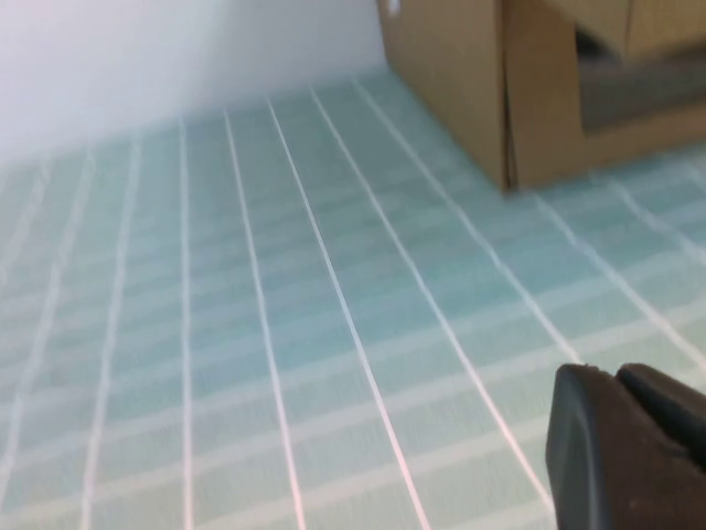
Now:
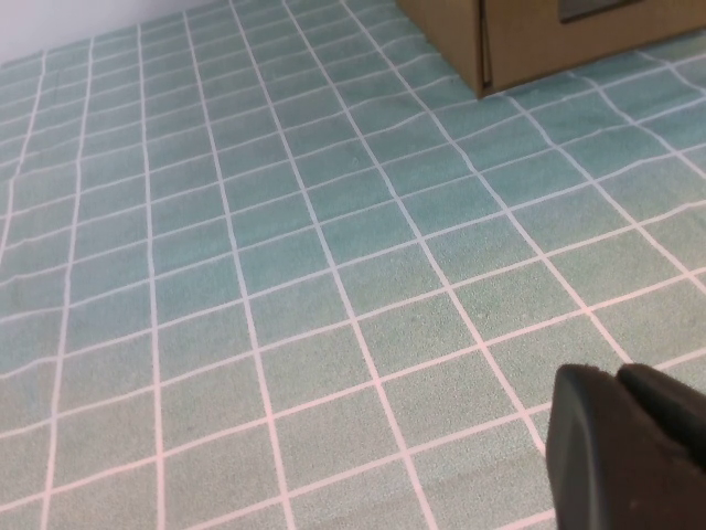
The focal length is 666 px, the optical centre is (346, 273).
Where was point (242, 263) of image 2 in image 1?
[273, 349]
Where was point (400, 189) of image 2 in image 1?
[429, 281]
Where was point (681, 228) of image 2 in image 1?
[705, 326]
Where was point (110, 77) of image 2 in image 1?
[155, 170]
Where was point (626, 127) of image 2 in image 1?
[648, 229]
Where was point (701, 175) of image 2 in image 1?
out of view
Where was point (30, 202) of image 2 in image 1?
[74, 285]
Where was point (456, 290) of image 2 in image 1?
[483, 382]
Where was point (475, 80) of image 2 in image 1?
[501, 179]
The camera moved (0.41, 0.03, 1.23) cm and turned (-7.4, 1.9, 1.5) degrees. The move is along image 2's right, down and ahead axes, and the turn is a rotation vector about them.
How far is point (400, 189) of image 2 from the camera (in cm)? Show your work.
Same point in image 1: (429, 281)
Lens distortion: small
Corrected for the turn = (429, 281) rotated by (7.4, -1.9, -1.5) degrees = (406, 193)
Shift in x = 406 - 400 = 6 px, too small to triangulate
Estimated depth ≈ 37.6 cm
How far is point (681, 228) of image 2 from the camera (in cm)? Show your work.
Same point in image 1: (705, 326)
Lens distortion: small
Corrected for the turn = (705, 326) rotated by (7.4, -1.9, -1.5) degrees = (677, 231)
Shift in x = 677 - 681 = -4 px, too small to triangulate
Estimated depth ≈ 31.1 cm
